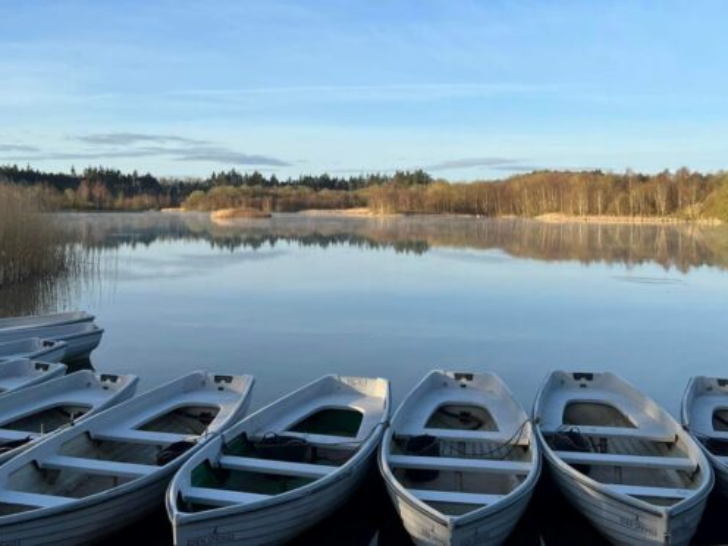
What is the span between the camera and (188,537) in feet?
12.5

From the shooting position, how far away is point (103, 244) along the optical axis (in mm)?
28517

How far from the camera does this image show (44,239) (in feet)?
54.1

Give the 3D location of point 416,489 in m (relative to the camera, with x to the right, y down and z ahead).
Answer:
(0.35, 1.45, 4.89)

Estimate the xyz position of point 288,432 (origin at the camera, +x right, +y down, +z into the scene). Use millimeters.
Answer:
(-592, 1245, 5681)

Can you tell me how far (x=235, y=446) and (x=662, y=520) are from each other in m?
2.81

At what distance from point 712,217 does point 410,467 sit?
56.7m

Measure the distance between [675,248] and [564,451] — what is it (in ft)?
82.7

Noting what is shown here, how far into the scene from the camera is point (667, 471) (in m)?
5.16

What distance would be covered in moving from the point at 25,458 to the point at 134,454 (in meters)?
0.97

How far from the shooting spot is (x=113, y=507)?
13.9 ft

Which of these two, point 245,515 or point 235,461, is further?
point 235,461

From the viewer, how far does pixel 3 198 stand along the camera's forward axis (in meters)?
15.1

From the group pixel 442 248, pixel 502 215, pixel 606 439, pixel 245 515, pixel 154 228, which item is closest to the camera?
pixel 245 515

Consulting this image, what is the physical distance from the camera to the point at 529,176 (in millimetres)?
78347

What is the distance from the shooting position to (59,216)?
66.7 feet

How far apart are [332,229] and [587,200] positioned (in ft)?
104

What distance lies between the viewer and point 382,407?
629cm

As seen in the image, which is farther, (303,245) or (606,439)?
(303,245)

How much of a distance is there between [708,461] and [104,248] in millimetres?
24524

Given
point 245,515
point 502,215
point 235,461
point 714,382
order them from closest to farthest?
point 245,515 < point 235,461 < point 714,382 < point 502,215

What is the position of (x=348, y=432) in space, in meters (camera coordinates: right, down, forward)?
(-0.13, 1.35, 6.16)

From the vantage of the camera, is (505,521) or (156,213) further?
(156,213)
